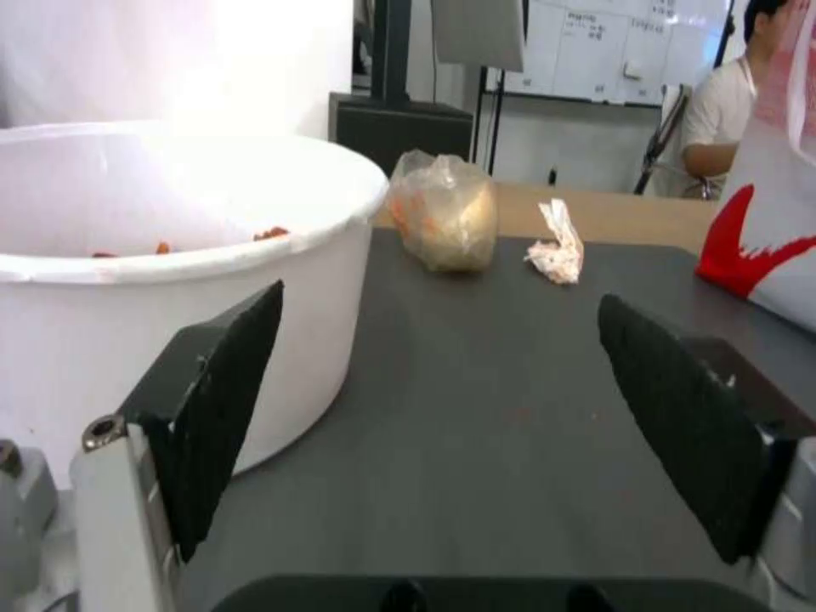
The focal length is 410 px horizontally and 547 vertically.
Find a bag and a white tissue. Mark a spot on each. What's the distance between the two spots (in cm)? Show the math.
Bag: at (440, 198), depth ≈ 35.8 cm
White tissue: at (557, 257), depth ≈ 40.1 cm
Gap across the image ≈ 12.2 cm
Depth gap = 40.1 − 35.8 = 4.3 cm
Distance = √(gap across the image² + depth gap²) = √(12.2² + 4.3²) = 12.9 cm
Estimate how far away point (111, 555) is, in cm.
5.6
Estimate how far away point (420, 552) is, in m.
0.167
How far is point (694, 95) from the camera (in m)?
1.977
